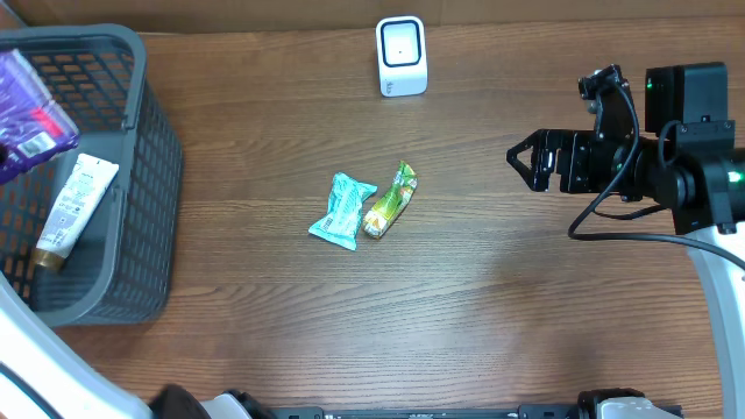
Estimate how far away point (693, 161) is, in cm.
41.7
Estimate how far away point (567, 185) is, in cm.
55.7
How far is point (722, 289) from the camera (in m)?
0.41
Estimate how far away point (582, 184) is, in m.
0.57
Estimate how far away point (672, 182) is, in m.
0.42
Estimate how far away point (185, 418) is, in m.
0.44
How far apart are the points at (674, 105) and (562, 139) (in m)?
0.12
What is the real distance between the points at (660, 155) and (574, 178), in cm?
8.8
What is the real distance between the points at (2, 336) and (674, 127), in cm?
54.5
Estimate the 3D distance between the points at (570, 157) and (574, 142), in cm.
1.6
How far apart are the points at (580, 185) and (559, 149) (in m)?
0.04
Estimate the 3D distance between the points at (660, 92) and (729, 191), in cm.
11.7
